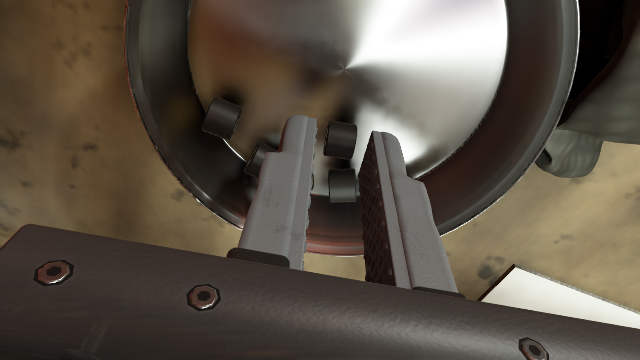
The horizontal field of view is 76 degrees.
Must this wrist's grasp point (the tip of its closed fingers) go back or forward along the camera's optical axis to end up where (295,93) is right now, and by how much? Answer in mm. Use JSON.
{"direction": "forward", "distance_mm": 21}

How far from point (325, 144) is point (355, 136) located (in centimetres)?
1.3

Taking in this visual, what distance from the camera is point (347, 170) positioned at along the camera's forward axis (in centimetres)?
18.2

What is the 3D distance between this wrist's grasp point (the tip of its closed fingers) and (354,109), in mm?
31

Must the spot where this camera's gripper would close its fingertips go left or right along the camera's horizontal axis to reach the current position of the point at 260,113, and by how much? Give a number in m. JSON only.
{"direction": "left", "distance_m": 0.033}

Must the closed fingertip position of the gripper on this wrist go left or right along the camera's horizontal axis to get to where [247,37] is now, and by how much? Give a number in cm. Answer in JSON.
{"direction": "left", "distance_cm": 3.5}

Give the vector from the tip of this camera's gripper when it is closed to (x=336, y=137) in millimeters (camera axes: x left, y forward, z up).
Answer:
(0, 14, 5)

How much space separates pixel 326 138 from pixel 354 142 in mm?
15

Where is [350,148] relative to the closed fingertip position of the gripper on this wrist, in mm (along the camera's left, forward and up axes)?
(-6, 15, 1)

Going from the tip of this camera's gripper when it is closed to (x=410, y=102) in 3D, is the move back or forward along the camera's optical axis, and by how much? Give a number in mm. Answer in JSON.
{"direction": "forward", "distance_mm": 21}

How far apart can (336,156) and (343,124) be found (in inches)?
0.53

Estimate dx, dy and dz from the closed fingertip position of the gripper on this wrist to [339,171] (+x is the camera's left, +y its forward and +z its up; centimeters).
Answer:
(-0.2, 3.0, -0.8)

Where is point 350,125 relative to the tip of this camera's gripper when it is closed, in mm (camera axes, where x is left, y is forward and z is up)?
(-6, 17, 10)

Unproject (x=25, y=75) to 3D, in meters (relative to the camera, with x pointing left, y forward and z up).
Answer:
(0.133, 0.186, 0.047)

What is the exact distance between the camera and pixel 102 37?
0.574 feet

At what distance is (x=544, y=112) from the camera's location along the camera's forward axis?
0.475 ft

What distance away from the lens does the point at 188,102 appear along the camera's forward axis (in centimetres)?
17.0

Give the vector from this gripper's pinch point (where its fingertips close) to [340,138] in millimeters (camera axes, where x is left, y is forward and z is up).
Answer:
(-1, 14, 5)

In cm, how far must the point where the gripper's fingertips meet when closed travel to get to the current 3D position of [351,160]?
3.8

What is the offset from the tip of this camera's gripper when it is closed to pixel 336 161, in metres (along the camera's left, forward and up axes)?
(-0.001, 0.038, -0.004)
